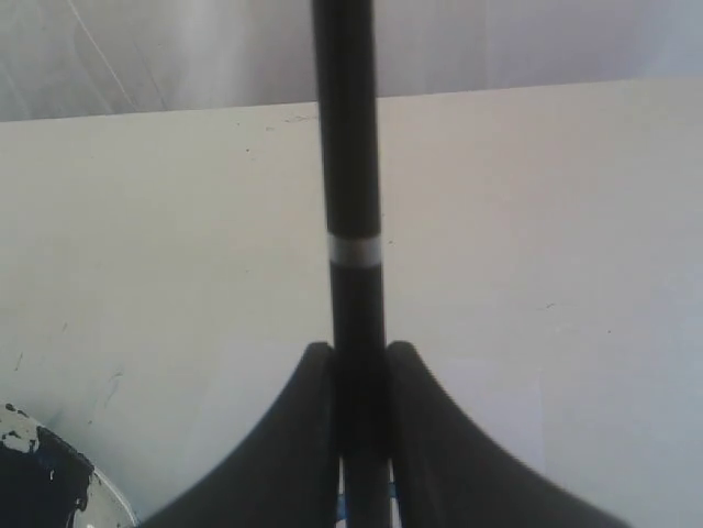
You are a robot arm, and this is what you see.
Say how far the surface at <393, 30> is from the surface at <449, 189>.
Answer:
233 mm
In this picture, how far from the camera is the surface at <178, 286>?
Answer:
429 mm
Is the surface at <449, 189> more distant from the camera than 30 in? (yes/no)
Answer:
no
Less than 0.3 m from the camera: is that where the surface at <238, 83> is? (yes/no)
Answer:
no
